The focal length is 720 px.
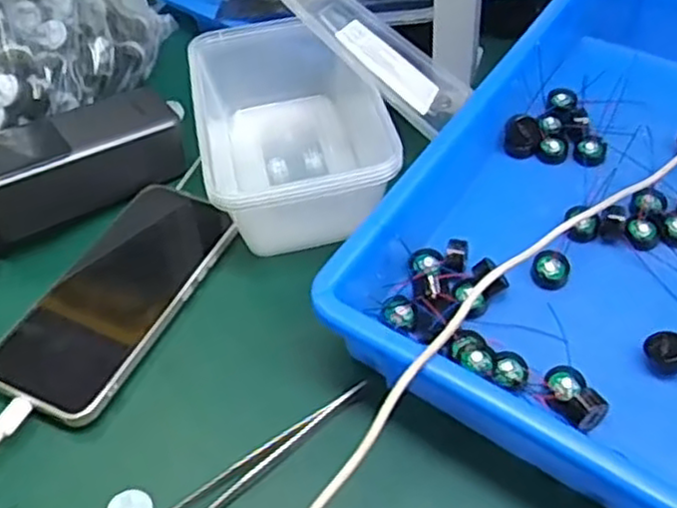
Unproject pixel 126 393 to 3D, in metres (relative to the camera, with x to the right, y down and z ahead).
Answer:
(-0.114, 0.073, 0.412)

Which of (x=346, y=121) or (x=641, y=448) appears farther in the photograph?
(x=346, y=121)

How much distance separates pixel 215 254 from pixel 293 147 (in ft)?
0.346

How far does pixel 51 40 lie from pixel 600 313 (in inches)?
16.12

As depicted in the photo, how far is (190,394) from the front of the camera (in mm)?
415

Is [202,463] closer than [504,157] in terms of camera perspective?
Yes

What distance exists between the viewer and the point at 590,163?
479mm

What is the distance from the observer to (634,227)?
17.01 inches

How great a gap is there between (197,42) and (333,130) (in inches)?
4.47

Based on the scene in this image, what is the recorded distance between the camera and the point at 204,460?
0.396m

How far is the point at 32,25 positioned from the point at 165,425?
0.300 metres

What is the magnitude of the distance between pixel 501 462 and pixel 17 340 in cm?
26.8

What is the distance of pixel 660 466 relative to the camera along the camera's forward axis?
36.4 cm

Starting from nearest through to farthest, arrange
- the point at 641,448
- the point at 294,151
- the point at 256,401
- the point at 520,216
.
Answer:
the point at 641,448 → the point at 256,401 → the point at 520,216 → the point at 294,151

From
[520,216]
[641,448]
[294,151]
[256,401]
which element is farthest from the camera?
[294,151]

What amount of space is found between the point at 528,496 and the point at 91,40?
42.0 centimetres

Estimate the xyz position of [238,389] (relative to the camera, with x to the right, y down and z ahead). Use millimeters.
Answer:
(-54, 72, 416)

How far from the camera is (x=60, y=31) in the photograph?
508 mm

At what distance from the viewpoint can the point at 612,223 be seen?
1.427ft

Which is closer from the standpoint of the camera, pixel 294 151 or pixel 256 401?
pixel 256 401

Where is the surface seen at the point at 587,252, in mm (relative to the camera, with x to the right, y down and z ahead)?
(149, -3, 431)

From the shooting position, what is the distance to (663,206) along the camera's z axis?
443 millimetres

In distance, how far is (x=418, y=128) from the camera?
17.44 inches
